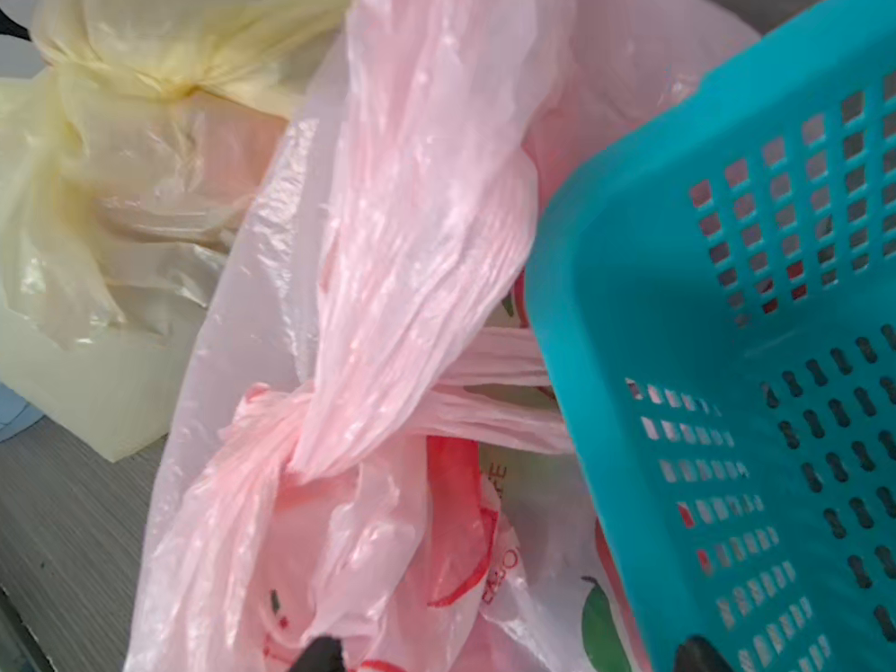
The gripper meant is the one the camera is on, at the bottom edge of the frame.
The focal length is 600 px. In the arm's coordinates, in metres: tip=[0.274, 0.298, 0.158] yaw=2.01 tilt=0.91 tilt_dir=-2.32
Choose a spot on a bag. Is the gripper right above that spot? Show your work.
Bag: pixel (186, 25)
Where the gripper would land: (698, 609)
Offset right in the image ≈ -0.163 m
Offset up in the image ≈ 0.201 m
Image right, in the arm's axes = (cos(yaw), sin(yaw)) = (cos(2.01), sin(2.01)) = (-0.425, 0.905)
Image up, in the arm's axes = (-sin(yaw), cos(yaw)) = (-0.905, -0.425)
Move = offset right × image right + offset up × image up = -0.163 × (-0.425, 0.905) + 0.201 × (-0.905, -0.425) = (-0.113, -0.233) m
Goal = tip + move = (0.274, 0.298) + (-0.113, -0.233) = (0.161, 0.065) m
Distance to move = √((-0.113)² + (-0.233)²) = 0.259 m
Lined up (within 0.02 m)? 0.259 ≥ 0.02, so no
